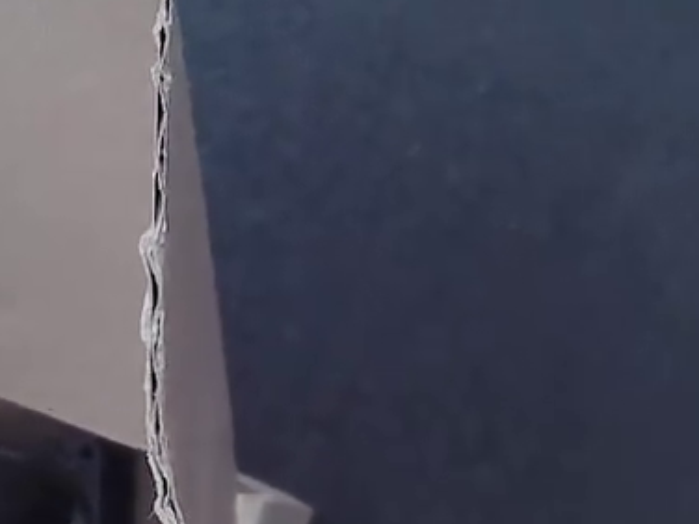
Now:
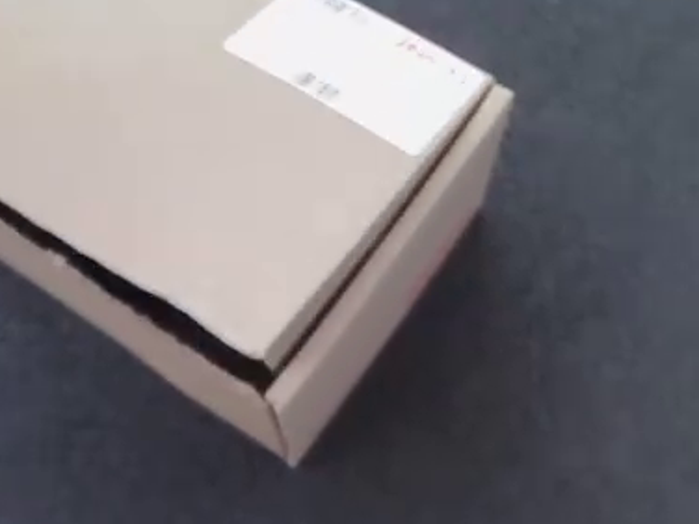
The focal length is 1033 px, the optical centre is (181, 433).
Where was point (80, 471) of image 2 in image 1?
out of view
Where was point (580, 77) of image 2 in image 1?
[467, 272]
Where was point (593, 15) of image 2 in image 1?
[477, 158]
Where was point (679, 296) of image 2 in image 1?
out of view
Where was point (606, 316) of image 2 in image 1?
out of view
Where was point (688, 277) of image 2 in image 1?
out of view
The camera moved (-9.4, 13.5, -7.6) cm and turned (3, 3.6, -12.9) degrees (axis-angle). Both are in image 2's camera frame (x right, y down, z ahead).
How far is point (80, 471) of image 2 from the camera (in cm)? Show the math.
Same point in image 1: out of view, so can't triangulate
Estimated depth ≈ 37.1 cm
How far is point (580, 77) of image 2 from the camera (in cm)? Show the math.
Same point in image 1: (467, 272)
Lens distortion: too large to triangulate
Estimated depth ≈ 37.5 cm
